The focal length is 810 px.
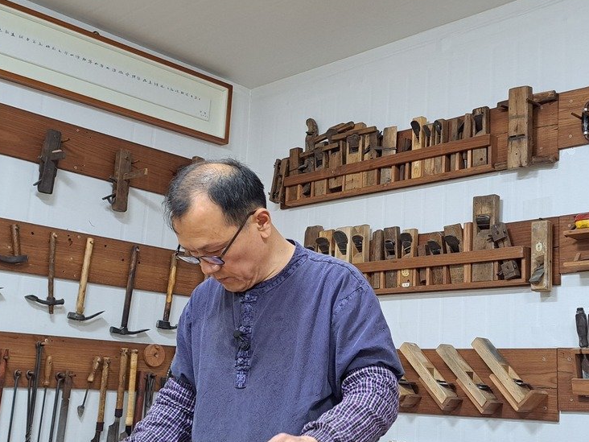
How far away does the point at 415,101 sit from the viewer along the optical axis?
4653 millimetres

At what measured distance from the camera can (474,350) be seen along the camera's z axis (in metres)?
3.97

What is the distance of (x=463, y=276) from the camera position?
4.09 meters

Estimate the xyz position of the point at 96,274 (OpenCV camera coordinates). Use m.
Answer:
(-1.14, 0.31, 4.77)

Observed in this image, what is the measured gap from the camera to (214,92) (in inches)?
218

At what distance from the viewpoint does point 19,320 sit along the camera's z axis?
14.5ft

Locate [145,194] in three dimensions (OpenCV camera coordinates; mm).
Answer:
(-919, -163, 5081)

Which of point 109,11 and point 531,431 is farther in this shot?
point 109,11

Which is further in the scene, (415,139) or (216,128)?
(216,128)

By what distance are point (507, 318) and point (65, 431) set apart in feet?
8.05

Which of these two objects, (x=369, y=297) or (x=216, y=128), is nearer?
(x=369, y=297)

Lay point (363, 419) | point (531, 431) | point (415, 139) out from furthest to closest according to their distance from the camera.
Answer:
1. point (415, 139)
2. point (531, 431)
3. point (363, 419)

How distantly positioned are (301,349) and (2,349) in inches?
101

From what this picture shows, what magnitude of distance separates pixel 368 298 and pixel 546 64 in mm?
2312

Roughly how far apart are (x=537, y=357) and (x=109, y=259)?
2521 millimetres

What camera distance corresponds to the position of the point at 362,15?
15.0 ft

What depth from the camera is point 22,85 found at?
460 centimetres

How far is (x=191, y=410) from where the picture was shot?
8.53 ft

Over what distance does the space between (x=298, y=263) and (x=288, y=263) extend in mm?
29

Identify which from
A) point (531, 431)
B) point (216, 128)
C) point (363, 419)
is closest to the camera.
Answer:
point (363, 419)

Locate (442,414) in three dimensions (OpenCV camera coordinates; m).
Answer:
(0.76, 0.99, 4.07)

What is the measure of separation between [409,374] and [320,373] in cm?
211

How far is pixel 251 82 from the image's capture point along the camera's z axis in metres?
5.67
